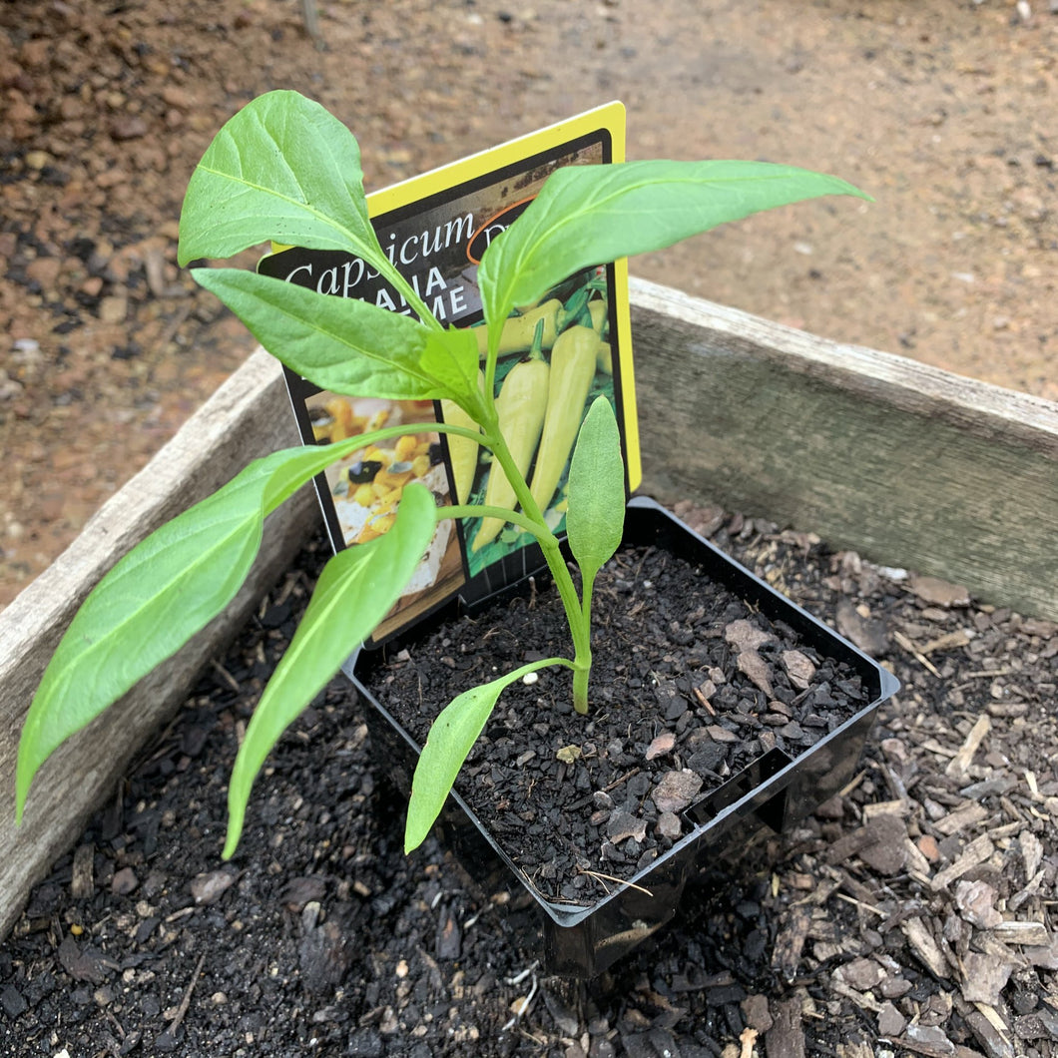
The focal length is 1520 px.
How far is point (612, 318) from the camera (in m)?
0.418
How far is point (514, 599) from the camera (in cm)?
44.3
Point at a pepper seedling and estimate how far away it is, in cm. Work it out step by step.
Pixel: (384, 357)
Endpoints: (16, 814), (651, 161)
Size in pixels = √((651 − 16)² + (814 − 161)²) = 911 px
Real size ≈ 18.9 cm
Distance = focal length × real size / size in pixels = 1520 × 18.9 / 911 = 31.5 cm
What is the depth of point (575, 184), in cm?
31.9
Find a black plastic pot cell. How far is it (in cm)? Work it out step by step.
Pixel: (706, 818)
Endpoints: (490, 895), (858, 650)
Size in pixels = √((858 − 490)² + (895 − 650)²) = 442 px
Real size ≈ 11.4 cm
Distance = focal length × real size / size in pixels = 1520 × 11.4 / 442 = 39.2 cm
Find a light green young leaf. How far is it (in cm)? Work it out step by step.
Pixel: (161, 598)
Endpoints: (18, 820), (399, 426)
Size in pixels = √((399 − 18)² + (820 − 426)²) = 548 px
Real size ≈ 11.1 cm
Distance = focal length × real size / size in pixels = 1520 × 11.1 / 548 = 30.8 cm
